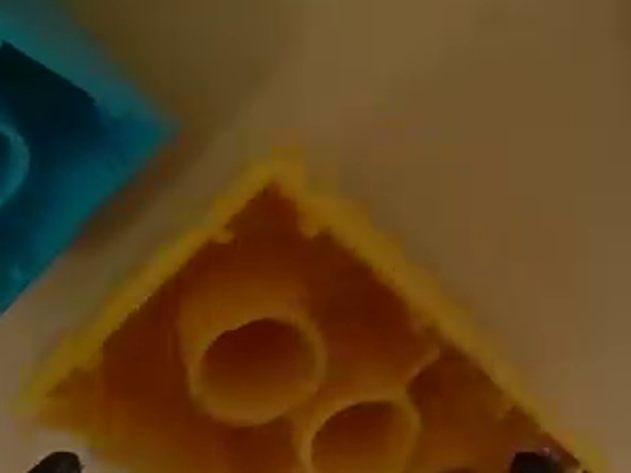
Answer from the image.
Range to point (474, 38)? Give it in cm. About 10.1 cm from the camera.
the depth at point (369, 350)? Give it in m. It's 0.092 m away.
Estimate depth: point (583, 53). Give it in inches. Somewhere near 4.0 in.
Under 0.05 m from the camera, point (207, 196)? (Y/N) N
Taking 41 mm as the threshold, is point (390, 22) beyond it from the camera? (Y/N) Y
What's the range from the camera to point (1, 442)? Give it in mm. Around 112 mm.
